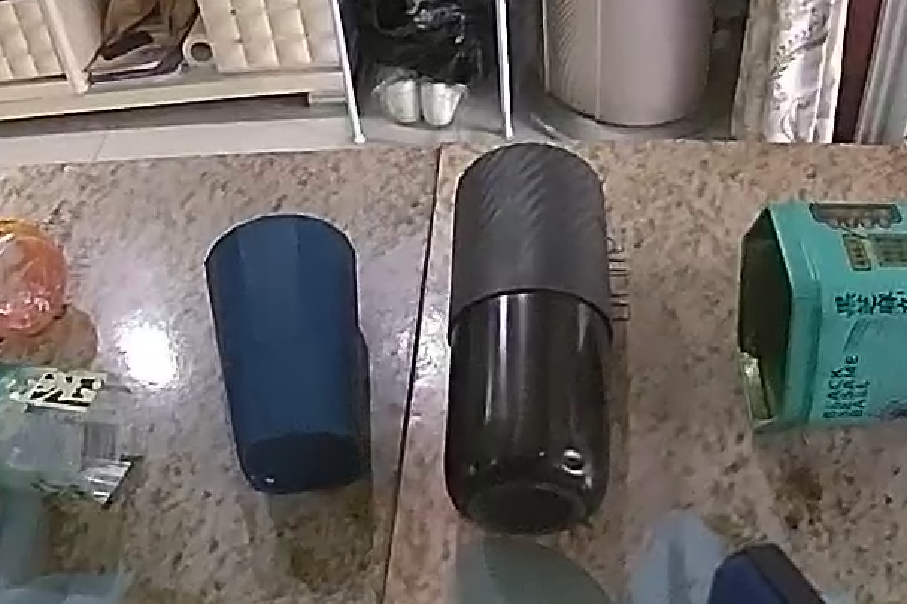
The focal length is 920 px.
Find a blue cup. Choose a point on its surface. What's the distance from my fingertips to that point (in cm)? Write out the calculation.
Where the fingertips would meet: at (338, 544), depth: about 12.9 cm
Blue cup: at (288, 355), depth: about 40.1 cm
Ahead = object depth - fingertip depth = 40.1 - 12.9 = 27.2 cm
Right of the fingertips: about -1.9 cm
Down from the fingertips: about -0.9 cm
Straight-line distance = sqrt(ahead^2 + right^2 + down^2) = sqrt(27.2^2 + (-1.9)^2 + (-0.9)^2) = 27.3 cm
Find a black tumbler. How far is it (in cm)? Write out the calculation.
Location: (531, 345)
Edges: (447, 336), (613, 341)
Size in the image = sqrt((613 - 447)^2 + (341 - 336)^2) = 166 px
Real size: about 7.2 cm
Depth = focal length * real size / size in the image = 920 * 7.2 / 166 = 39.9 cm
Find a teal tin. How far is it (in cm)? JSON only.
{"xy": [867, 315], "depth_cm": 32.3}
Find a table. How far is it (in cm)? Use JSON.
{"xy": [719, 209], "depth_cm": 50.1}
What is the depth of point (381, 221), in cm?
54.4
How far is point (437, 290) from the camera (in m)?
0.497
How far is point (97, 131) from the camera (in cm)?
205.1
